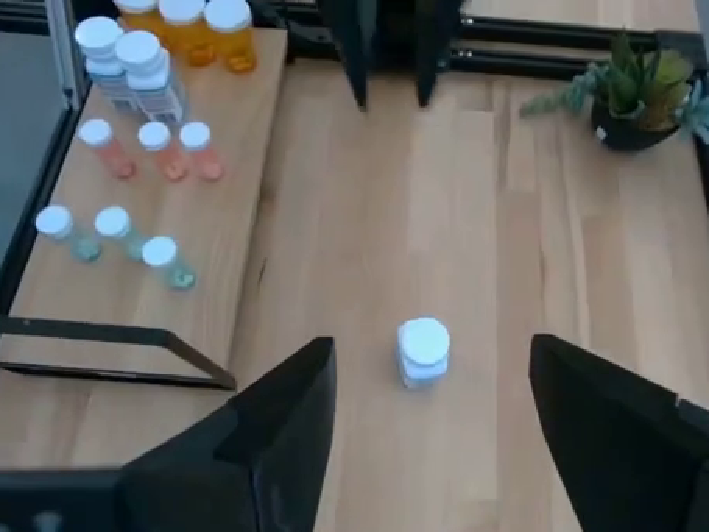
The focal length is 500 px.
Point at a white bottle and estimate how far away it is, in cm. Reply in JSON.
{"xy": [144, 56], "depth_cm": 44.7}
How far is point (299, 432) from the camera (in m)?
0.08
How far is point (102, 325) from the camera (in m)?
0.30
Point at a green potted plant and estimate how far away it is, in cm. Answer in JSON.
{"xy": [650, 103], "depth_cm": 50.3}
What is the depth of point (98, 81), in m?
0.48
